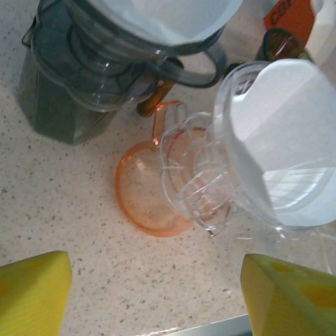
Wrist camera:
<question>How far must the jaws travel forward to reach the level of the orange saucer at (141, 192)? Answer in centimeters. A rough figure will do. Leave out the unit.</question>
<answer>18</answer>
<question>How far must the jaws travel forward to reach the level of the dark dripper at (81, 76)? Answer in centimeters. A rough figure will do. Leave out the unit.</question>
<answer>12</answer>
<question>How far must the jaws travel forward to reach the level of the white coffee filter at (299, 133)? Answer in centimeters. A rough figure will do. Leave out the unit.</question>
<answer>10</answer>
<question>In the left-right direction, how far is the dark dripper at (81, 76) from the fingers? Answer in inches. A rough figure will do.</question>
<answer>2 left</answer>
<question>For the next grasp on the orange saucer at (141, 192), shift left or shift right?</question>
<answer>left</answer>
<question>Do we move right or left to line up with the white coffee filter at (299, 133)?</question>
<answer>right</answer>
